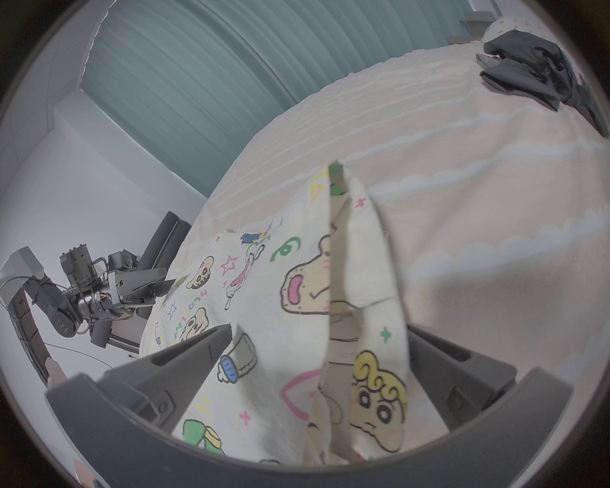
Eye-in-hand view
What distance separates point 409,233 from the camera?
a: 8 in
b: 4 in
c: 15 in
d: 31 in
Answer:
b
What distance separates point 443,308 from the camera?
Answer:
3 in
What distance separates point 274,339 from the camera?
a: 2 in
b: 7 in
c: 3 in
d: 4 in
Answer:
c
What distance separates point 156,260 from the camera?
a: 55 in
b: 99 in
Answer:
a
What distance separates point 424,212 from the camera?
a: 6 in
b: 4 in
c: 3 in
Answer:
b
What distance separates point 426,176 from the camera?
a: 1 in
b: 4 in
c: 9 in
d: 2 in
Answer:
b
